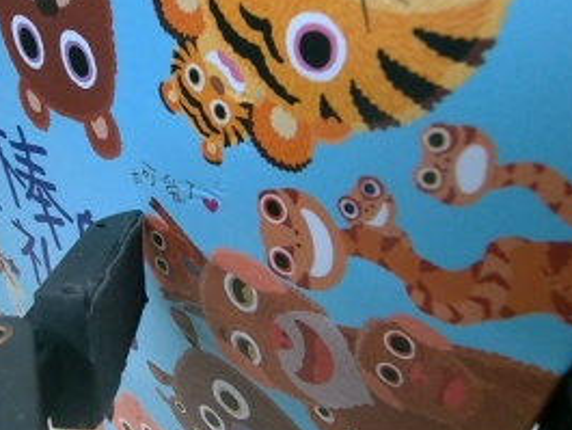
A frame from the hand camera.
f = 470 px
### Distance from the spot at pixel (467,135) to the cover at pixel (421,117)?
Best guess: 0.5 cm.

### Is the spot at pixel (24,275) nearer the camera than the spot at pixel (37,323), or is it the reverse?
That would be the spot at pixel (37,323).

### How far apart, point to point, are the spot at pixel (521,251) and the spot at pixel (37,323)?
The distance is about 6.9 cm.

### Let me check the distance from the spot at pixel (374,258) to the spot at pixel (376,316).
Approximately 1.0 cm.

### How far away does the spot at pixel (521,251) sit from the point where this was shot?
5.6 cm from the camera.

